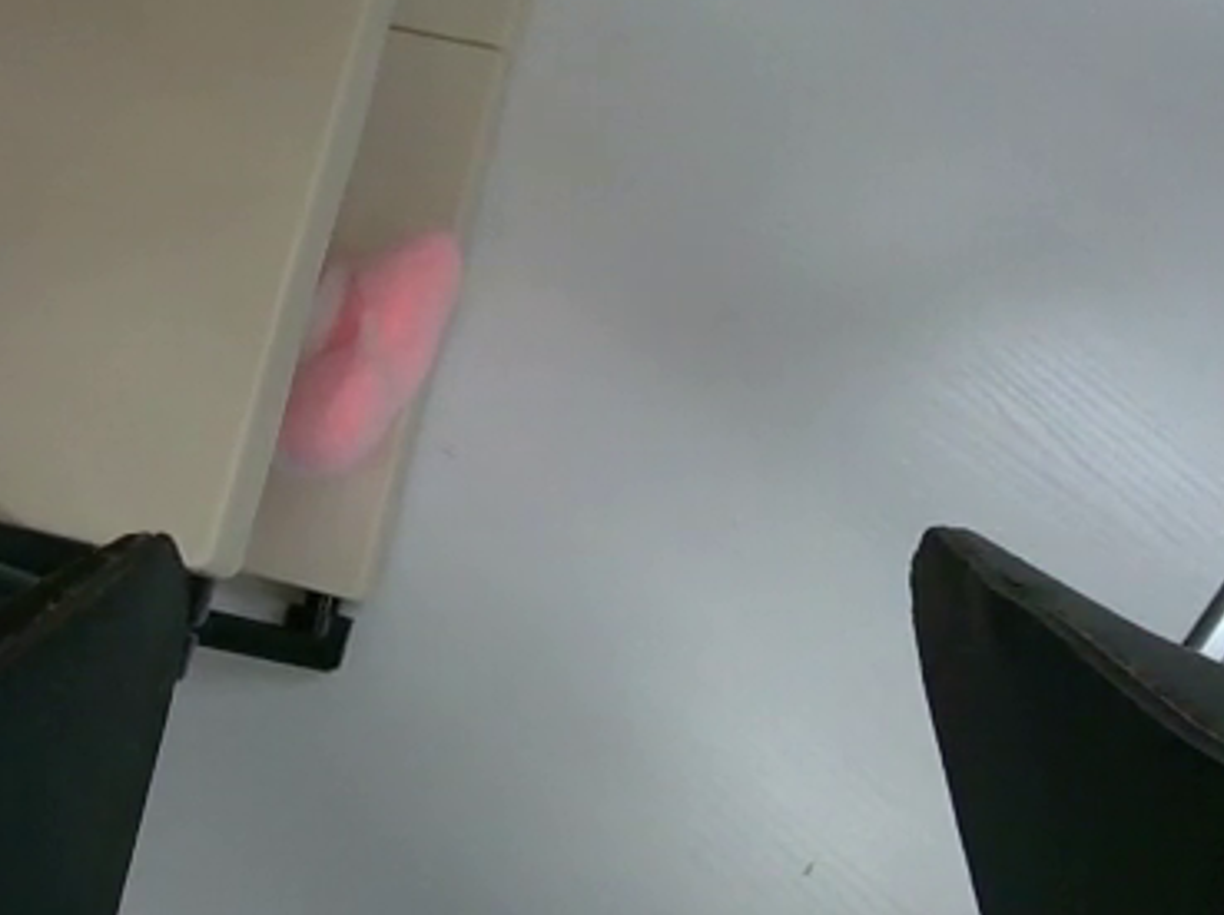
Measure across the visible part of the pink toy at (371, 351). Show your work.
Actual size ≈ 8.3 cm
Endpoints: (340, 471), (400, 246)
Apparent size = √((400 − 340)² + (471 − 246)²) = 233 px
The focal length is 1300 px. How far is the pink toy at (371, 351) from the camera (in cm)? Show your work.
Depth = focal length × actual size / apparent size = 1300 × 8.3 / 233 = 46.3 cm
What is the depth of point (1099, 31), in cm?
55.0
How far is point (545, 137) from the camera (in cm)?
55.0
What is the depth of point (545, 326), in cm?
53.5
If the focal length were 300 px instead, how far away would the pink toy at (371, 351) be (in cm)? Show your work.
Depth = focal length × actual size / apparent size = 300 × 8.3 / 233 = 10.7 cm
